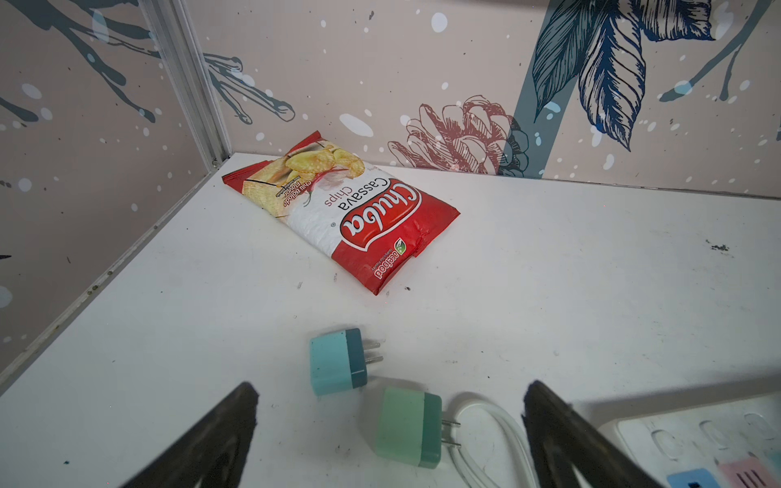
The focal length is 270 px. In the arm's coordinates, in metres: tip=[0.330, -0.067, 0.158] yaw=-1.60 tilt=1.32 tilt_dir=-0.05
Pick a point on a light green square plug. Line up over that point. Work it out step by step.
Light green square plug: pixel (408, 426)
Going straight down, the gripper lands at: (372, 487)
Error right in the picture ≈ 0.023 m
Error up in the picture ≈ 0.027 m
Picture right, in the arm's axes = (cos(yaw), sin(yaw)) = (cos(-1.60), sin(-1.60)) = (-0.029, -1.000)
Picture up, in the arm's axes = (-sin(yaw), cos(yaw)) = (1.000, -0.029)
Move = error right × picture right + error up × picture up = 0.023 × (-0.029, -1.000) + 0.027 × (1.000, -0.029) = (0.026, -0.024) m
Goal = tip + move = (0.330, -0.067) + (0.026, -0.024) = (0.356, -0.091) m
Length of the move = √(0.026² + (-0.024)²) = 0.035 m
Lined up already (within 0.02 m)? 0.035 ≥ 0.02, so no
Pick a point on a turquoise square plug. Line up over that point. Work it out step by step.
Turquoise square plug: pixel (336, 361)
Going straight down, the gripper lands at: (372, 487)
Error right in the picture ≈ -0.033 m
Error up in the picture ≈ 0.070 m
Picture right, in the arm's axes = (cos(yaw), sin(yaw)) = (cos(-1.60), sin(-1.60)) = (-0.029, -1.000)
Picture up, in the arm's axes = (-sin(yaw), cos(yaw)) = (1.000, -0.029)
Move = error right × picture right + error up × picture up = -0.033 × (-0.029, -1.000) + 0.070 × (1.000, -0.029) = (0.071, 0.031) m
Goal = tip + move = (0.330, -0.067) + (0.071, 0.031) = (0.401, -0.036) m
Length of the move = √(0.071² + 0.031²) = 0.077 m
Lined up already (within 0.02 m)? 0.077 ≥ 0.02, so no
